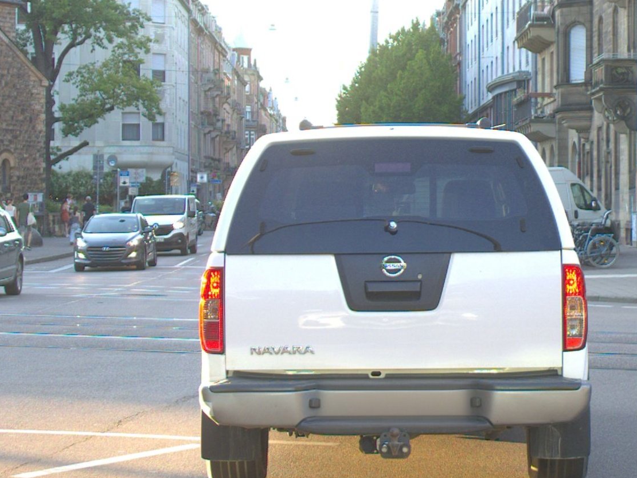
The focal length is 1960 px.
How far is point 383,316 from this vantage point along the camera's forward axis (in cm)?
837

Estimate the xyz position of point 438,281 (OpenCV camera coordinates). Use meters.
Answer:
(0.51, 0.18, 8.36)

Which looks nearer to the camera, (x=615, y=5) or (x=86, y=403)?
(x=86, y=403)

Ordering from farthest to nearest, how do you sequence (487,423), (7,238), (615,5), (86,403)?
(615,5) → (7,238) → (86,403) → (487,423)

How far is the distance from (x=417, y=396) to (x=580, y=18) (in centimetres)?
6058

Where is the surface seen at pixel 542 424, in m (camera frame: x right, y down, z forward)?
(0.95, 0.77, 8.27)

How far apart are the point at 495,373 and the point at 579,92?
60470 mm

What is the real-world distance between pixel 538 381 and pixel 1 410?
6.52 metres

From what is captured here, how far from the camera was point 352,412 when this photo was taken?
8.37m

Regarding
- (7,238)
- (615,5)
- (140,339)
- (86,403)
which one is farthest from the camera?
(615,5)

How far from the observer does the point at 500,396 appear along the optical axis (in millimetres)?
8400

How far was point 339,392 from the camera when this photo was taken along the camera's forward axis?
8.38 m

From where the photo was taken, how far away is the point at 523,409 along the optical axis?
328 inches

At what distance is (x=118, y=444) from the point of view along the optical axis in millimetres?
11903

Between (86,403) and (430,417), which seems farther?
(86,403)

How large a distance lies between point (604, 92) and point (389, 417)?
5971 cm

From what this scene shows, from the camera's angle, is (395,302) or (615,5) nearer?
(395,302)

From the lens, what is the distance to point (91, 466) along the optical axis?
11.0m

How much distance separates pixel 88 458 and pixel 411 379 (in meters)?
3.50

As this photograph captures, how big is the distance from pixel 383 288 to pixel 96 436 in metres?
4.40

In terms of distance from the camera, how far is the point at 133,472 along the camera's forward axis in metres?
10.7

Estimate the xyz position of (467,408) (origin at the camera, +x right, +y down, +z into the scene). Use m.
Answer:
(0.64, 0.72, 8.38)

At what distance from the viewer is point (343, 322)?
8.42 metres
